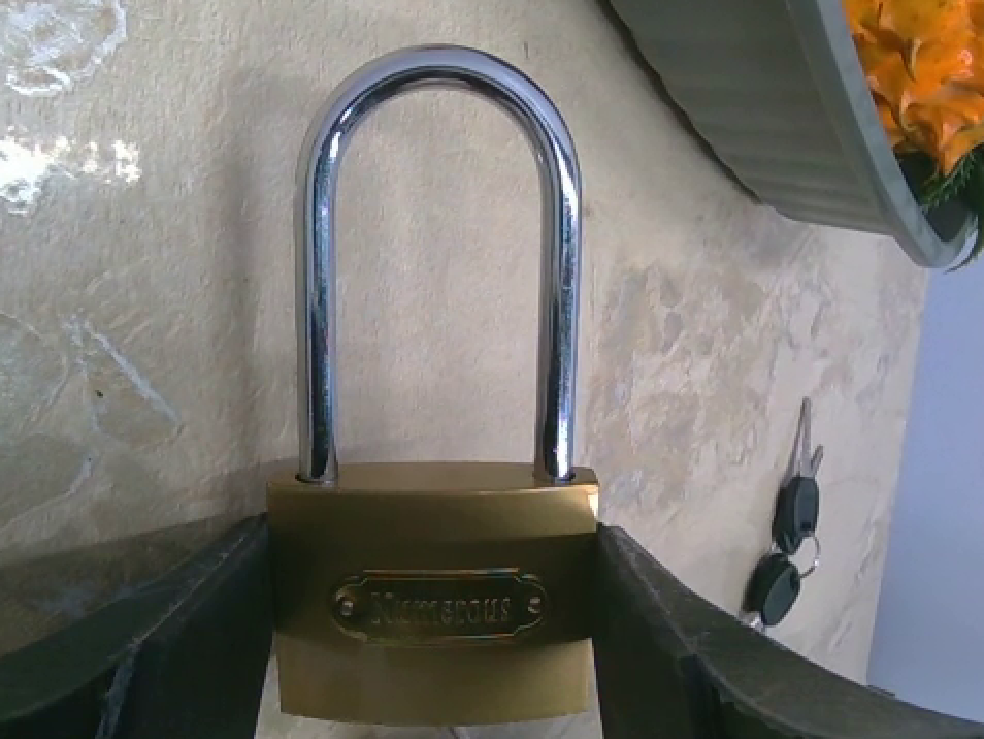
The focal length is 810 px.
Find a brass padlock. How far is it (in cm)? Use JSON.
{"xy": [432, 581], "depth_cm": 13.6}
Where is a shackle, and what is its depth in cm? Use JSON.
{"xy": [409, 69], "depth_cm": 12.3}
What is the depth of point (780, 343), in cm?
33.7
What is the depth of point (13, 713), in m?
0.066
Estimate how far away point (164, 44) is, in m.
0.122
